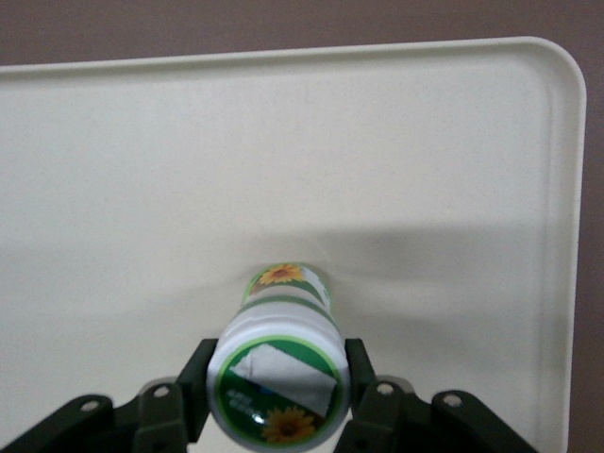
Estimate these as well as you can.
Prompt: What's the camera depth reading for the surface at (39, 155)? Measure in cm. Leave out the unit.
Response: 21.4

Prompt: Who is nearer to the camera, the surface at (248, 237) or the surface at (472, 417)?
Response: surface at (472, 417)

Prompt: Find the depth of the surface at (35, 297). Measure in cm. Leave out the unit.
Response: 22.6

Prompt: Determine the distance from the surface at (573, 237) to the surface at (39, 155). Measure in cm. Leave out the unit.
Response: 31.6

